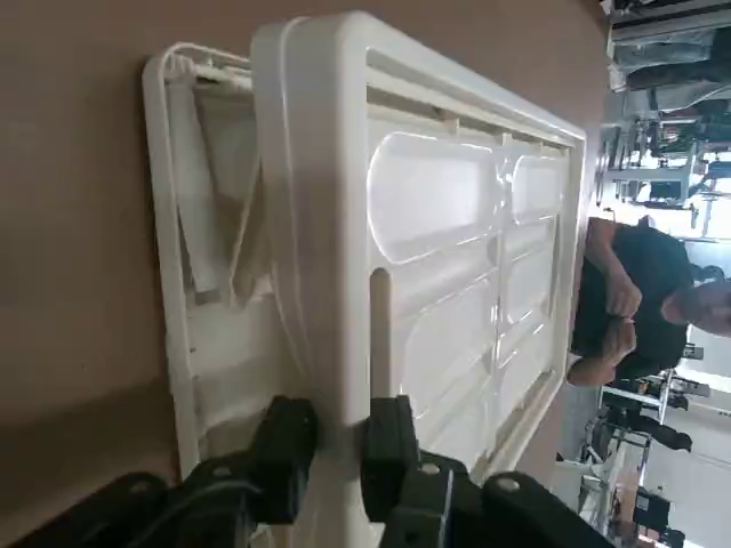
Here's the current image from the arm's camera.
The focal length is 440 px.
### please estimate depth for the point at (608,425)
Estimated at 6568 millimeters.

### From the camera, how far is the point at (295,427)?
115 millimeters.

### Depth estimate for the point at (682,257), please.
Somewhere near 1347 millimeters.

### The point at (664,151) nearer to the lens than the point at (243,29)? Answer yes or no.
no

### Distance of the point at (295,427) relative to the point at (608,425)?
It comes to 7699 millimeters.

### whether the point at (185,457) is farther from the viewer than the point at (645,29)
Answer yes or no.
no

